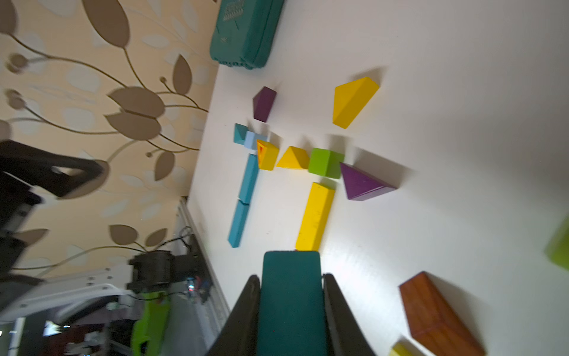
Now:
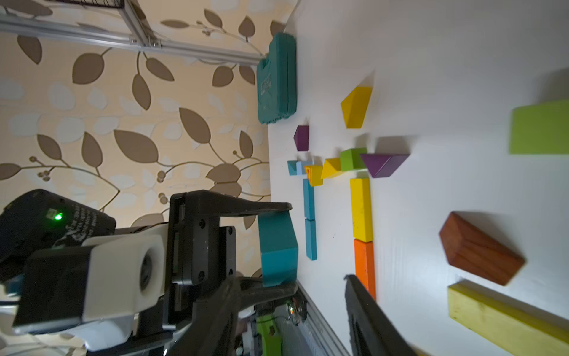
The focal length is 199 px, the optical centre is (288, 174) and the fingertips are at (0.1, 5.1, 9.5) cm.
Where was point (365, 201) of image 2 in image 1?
[322, 216]
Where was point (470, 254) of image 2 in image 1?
[439, 337]
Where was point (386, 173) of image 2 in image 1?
[363, 198]
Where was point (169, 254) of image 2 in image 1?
out of view
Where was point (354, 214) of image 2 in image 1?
[304, 225]
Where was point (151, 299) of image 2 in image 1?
out of view
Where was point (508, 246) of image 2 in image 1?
[474, 335]
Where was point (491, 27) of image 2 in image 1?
out of view
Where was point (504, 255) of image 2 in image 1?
[471, 346]
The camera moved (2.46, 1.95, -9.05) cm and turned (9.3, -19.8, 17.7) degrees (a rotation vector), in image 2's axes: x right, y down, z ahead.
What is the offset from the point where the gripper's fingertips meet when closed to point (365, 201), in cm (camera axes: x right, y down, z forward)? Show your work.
Same point in image 1: (322, 216)
Lens distortion: small
Corrected for the turn = (322, 216) rotated by (-9.3, 19.8, -17.7) degrees = (423, 233)
Parallax in x = 423 - 365 = 58 px
Pixels from centre = 423 - 288 = 135 px
Depth = (focal length * move right - pixels from centre * move ahead) / parallax = (199 * 2.46 - 135 * (-9.05)) / 58 = (489.54 - (-1221.75)) / 58 = 1711.29 / 58 = 29.5 cm
Right of the camera: about 11.3 cm
Down from the camera: about 3.8 cm
From the fingertips = (right, down, depth) - fingertips = (11.3, 3.8, 29.5) - (0.1, 5.1, 9.5) = (11.2, -1.3, 20.0) cm
Between the fingers? no
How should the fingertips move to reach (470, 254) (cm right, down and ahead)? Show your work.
Same point in image 1: (439, 337)
Lens distortion: small
Corrected for the turn = (439, 337) rotated by (-9.3, 19.8, -17.7) degrees = (764, 412)
Parallax in x = 764 - 470 = 294 px
Pixels from centre = 764 - 288 = 476 px
Depth = (focal length * move right - pixels from centre * move ahead) / parallax = (199 * 2.46 - 476 * (-9.05)) / 294 = (489.54 - (-4307.8)) / 294 = 4797.34 / 294 = 16.3 cm
Right of the camera: about 14.9 cm
Down from the camera: about 6.2 cm
From the fingertips = (right, down, depth) - fingertips = (14.9, 6.2, 16.3) - (0.1, 5.1, 9.5) = (14.8, 1.1, 6.8) cm
Between the fingers? no
